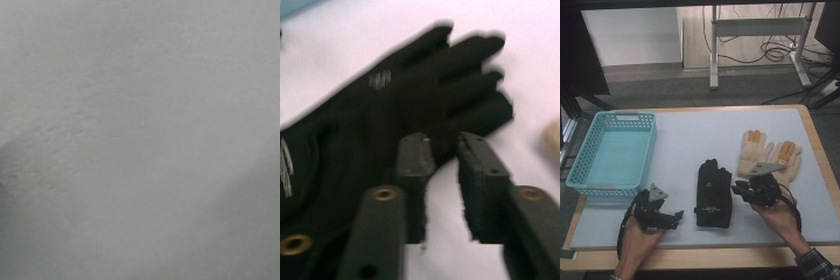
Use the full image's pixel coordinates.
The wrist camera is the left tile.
<question>Along the viewing direction, how far away is point [0, 146]?
[A] 5.4 cm [B] 10.3 cm [C] 2.8 cm</question>
<answer>B</answer>
<question>How much distance lies between point [81, 215] and point [0, 146], point to point?
[A] 1.9 cm [B] 7.5 cm [C] 4.8 cm [D] 3.0 cm</question>
<answer>D</answer>
<question>Any idea how far point [129, 234] is from point [274, 131]?
[A] 8.3 cm [B] 5.0 cm [C] 3.0 cm [D] 1.8 cm</question>
<answer>B</answer>
<question>Give me the range from the camera to point [129, 234].
[A] 17.5 cm [B] 9.4 cm</question>
<answer>B</answer>
